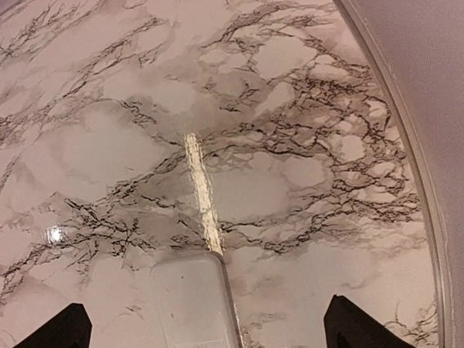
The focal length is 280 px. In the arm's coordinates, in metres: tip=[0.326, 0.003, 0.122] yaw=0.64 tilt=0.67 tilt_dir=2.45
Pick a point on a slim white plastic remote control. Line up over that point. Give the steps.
Slim white plastic remote control: at (189, 286)
Spot straight below the gripper: (233, 273)
Gap right in the image ≈ -0.031 m
Gap up in the image ≈ -0.008 m
Image right, in the arm's axes = (cos(yaw), sin(yaw)) = (cos(0.64), sin(0.64)) = (0.802, 0.597)
Image up, in the arm's axes = (-sin(yaw), cos(yaw)) = (-0.597, 0.802)
Move = gap right · image right + gap up · image up = -0.031 · (0.802, 0.597) + (-0.008) · (-0.597, 0.802) = (-0.020, -0.025) m
New position = tip + move = (0.326, 0.003) + (-0.020, -0.025) = (0.306, -0.022) m
Length of the move = √((-0.020)² + (-0.025)²) = 0.032 m
Lined up before the move (within 0.02 m)? 0.032 ≥ 0.02, so no
